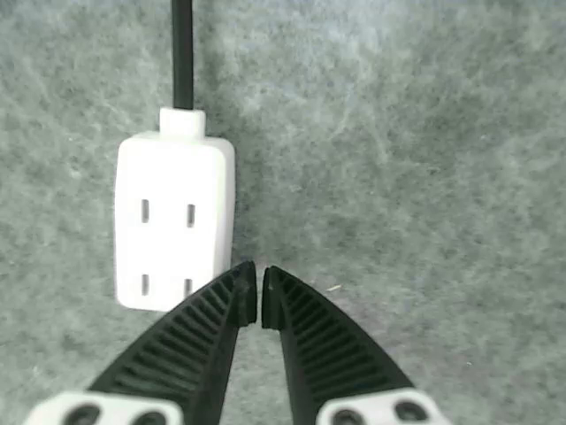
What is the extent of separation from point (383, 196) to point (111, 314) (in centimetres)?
9.9

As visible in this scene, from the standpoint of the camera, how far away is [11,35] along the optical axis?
0.113 meters

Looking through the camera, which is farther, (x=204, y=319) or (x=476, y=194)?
(x=476, y=194)

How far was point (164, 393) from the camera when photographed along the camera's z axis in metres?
0.078

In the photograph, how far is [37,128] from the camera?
0.393 ft

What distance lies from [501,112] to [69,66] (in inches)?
4.90

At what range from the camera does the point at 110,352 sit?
0.464 ft

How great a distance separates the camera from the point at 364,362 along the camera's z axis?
8.9 centimetres

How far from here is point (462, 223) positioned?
124mm

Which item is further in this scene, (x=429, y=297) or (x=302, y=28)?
(x=429, y=297)

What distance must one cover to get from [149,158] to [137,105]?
26 millimetres

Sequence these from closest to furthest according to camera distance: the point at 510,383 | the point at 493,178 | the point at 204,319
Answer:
the point at 204,319
the point at 493,178
the point at 510,383

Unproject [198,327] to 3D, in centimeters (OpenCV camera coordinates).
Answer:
(-2.2, 2.7, 9.6)

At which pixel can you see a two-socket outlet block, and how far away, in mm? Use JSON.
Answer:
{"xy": [174, 232], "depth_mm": 105}

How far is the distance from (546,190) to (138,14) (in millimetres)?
129

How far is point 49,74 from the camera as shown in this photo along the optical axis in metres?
0.115

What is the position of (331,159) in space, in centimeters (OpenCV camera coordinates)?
(1.2, -1.6, 12.0)

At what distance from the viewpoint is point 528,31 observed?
10.8cm
